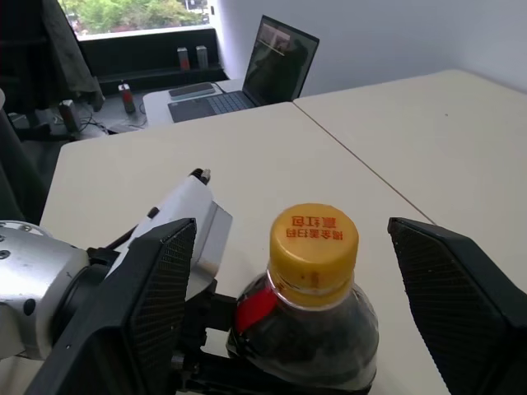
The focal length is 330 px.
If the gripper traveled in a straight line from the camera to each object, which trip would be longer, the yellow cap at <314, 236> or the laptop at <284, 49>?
the laptop
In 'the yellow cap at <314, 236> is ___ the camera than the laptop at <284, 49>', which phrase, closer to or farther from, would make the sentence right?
closer to
